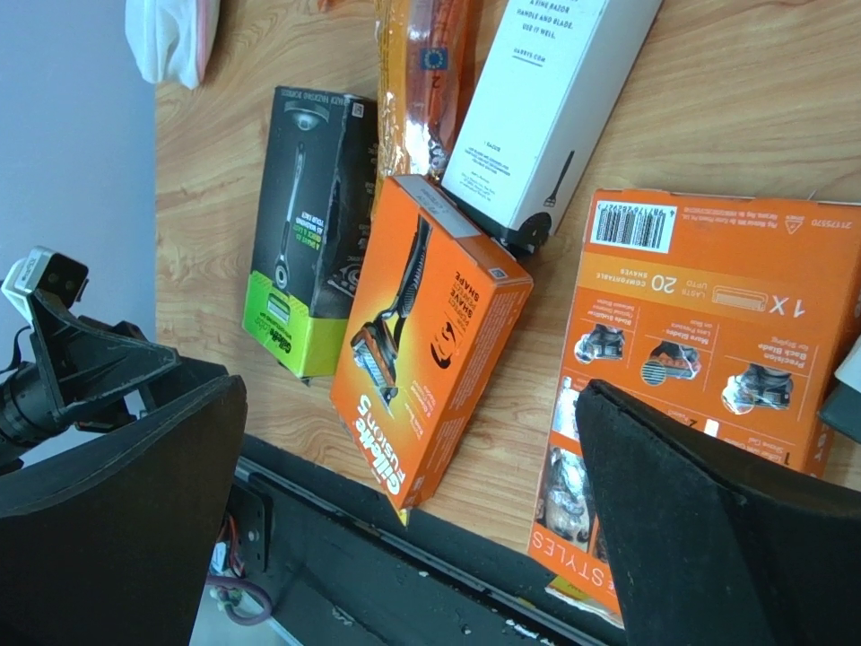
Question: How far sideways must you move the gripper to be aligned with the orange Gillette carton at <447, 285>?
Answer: right: 19 millimetres

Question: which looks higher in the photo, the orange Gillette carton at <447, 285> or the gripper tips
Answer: the orange Gillette carton at <447, 285>

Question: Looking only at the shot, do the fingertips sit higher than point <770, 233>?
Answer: no

